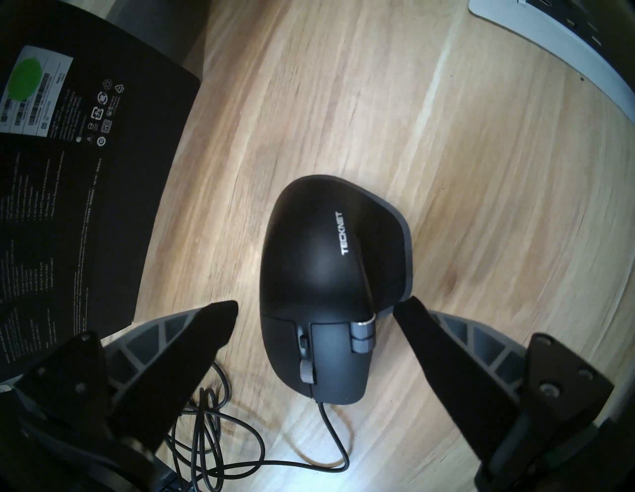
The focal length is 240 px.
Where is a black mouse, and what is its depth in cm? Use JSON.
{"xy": [336, 267], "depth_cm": 9.6}
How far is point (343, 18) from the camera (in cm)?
12.4
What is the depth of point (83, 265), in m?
0.127
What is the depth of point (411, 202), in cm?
12.6
